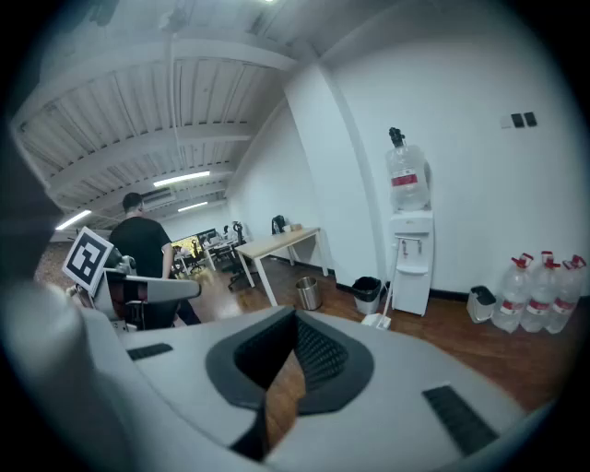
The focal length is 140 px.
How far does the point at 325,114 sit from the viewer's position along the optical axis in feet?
3.40

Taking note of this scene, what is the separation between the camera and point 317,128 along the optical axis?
3.820 feet

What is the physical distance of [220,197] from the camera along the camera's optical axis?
528.9 cm

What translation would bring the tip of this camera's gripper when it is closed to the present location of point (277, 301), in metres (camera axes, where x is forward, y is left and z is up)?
(1.642, 0.218, -0.872)

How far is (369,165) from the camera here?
1.13 metres

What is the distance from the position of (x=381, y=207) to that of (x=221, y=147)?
3587mm

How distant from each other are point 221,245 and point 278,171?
2.16 m

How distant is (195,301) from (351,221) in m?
2.98

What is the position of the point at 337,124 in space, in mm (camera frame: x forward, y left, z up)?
(998, -380, 935)

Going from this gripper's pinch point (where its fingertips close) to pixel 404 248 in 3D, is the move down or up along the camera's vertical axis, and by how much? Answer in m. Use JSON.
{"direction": "down", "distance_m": 0.063}

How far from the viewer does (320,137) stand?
1.18m

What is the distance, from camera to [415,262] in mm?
836

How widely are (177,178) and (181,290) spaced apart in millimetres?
3347

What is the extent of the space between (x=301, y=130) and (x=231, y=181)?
3752 millimetres

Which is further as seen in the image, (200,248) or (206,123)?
(200,248)

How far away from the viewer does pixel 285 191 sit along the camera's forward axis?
2.32m

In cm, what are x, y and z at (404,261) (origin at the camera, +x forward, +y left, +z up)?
(90.4, -85.5, -22.0)

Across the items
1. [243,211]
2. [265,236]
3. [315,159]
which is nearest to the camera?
[315,159]

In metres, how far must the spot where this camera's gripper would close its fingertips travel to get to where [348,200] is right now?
1.24

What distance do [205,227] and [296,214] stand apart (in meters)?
4.46

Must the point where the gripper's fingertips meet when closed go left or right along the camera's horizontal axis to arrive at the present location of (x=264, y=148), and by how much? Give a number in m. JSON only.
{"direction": "left", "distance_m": 0.569}

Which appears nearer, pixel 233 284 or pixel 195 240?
pixel 233 284

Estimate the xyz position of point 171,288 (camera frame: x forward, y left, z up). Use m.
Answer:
(0.147, 0.169, -0.076)

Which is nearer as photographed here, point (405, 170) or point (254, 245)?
point (405, 170)

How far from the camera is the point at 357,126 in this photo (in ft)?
3.56

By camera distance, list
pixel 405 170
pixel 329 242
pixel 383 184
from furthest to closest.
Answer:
pixel 329 242, pixel 383 184, pixel 405 170

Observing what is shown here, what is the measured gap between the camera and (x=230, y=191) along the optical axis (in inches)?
197.53
